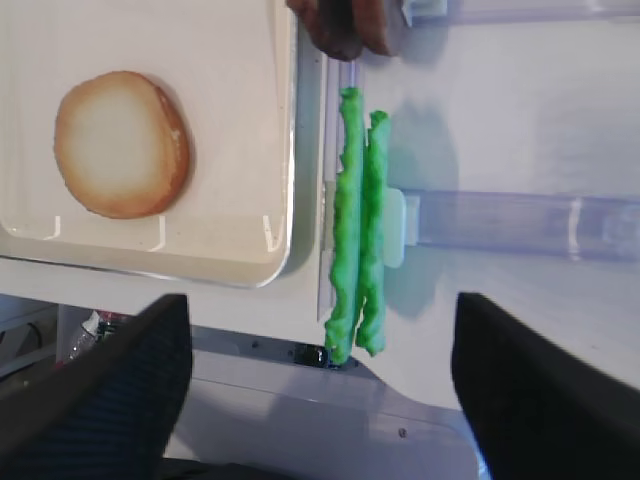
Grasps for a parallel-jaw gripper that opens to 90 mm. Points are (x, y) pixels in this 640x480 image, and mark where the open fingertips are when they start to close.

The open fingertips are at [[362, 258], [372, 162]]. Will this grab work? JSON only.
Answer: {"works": false, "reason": "too_narrow"}

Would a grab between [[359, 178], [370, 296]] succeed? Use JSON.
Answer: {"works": false, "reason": "too_narrow"}

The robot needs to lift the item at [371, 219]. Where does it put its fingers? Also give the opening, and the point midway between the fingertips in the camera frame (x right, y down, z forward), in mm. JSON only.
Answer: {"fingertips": [[322, 232], [414, 235]], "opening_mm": 37, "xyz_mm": [18, 4, 194]}

